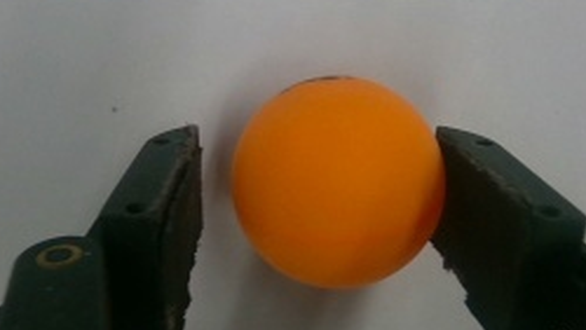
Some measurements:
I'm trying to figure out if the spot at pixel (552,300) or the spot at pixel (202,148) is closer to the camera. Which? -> The closer one is the spot at pixel (552,300).
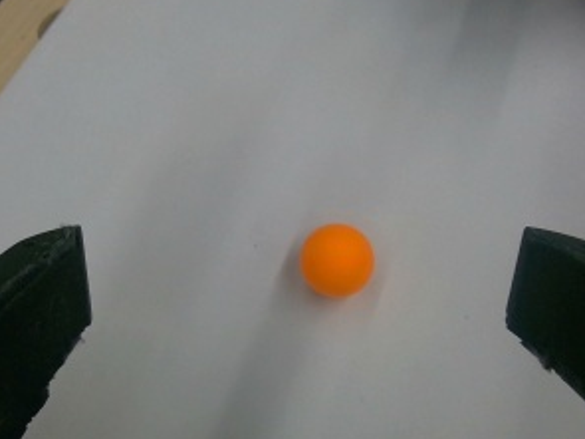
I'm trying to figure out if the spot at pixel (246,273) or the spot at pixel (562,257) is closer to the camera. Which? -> The closer one is the spot at pixel (562,257).
